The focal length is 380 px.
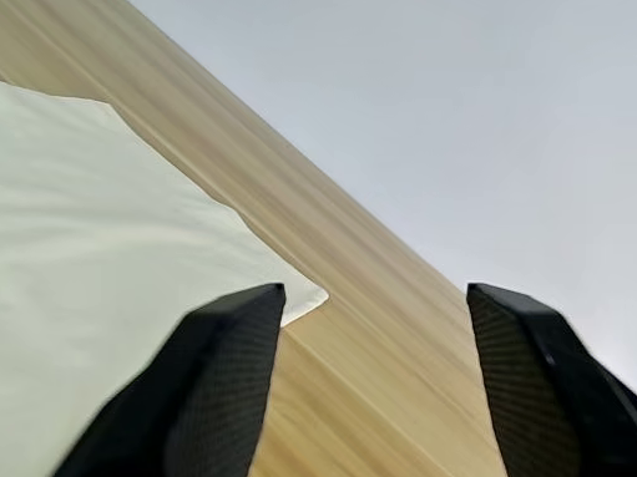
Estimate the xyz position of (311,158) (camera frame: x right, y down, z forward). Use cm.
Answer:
(-1.2, -13.6, 66.1)

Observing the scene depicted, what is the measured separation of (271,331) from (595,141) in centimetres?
62.8

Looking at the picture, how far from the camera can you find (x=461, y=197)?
1.974 feet

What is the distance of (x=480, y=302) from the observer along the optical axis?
8.8cm

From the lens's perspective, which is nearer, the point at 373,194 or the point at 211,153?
the point at 211,153

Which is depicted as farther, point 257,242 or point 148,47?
point 148,47

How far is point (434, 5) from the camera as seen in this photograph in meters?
0.561

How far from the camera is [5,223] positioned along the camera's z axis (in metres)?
0.213

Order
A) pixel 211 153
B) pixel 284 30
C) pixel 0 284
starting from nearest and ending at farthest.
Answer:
pixel 0 284
pixel 211 153
pixel 284 30

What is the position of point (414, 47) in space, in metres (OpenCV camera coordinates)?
(0.143, -0.282, 0.578)

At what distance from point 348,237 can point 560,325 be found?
1.508 feet

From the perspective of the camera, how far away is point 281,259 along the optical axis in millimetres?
361

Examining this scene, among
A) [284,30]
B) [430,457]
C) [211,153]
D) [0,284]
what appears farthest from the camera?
[284,30]

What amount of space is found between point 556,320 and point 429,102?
22.77 inches

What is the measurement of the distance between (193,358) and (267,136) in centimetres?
59.3

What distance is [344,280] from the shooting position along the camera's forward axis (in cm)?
41.3

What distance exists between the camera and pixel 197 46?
66.6 centimetres

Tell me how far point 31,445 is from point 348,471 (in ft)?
0.520

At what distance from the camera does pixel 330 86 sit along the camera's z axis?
0.625 meters

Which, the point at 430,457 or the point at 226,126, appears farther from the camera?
the point at 226,126

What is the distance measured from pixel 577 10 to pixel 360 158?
1.148 feet

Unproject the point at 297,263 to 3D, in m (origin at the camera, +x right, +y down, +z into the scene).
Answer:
(-0.021, 0.025, 0.379)

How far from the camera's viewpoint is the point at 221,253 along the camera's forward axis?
1.016ft
